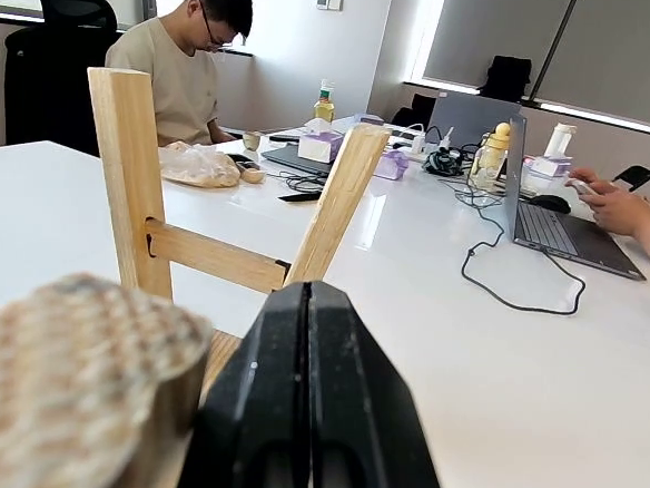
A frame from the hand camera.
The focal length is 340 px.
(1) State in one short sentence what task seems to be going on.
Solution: The gripper seems to be handling or assembling a small wooden piece of furniture.
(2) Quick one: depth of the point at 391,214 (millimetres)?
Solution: It's about 726 mm away.
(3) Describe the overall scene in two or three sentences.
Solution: A black gripper reaches over a glossy white table, close to a light wooden frame and a blurry object with a woven-looking surface. Farther back, a person with glasses and a beige shirt looks down at the table, while another person's hands hold a phone by an open laptop on the right. Tissue boxes, bottles, cables and a plastic bag are spread across the table.
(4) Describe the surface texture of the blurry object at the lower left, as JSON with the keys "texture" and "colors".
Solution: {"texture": "bumpy, woven-looking", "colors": ["beige", "tan"]}
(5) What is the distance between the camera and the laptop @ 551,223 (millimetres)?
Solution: About 803 mm from the camera.
